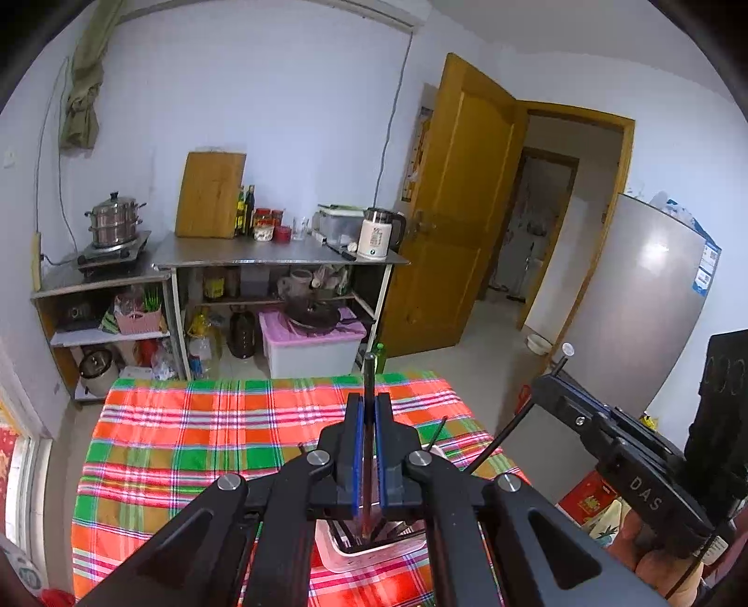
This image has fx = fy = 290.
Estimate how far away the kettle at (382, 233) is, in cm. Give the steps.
Real size ≈ 24.3 cm
Endpoints: (377, 259), (387, 209)
Size in the image = √((387 − 377)² + (259 − 209)²) = 51 px
Depth = focal length × real size ÷ size in the image = 290 × 24.3 ÷ 51 = 138.2 cm
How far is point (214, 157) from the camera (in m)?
1.070
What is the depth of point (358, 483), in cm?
7.4
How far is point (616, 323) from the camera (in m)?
0.777
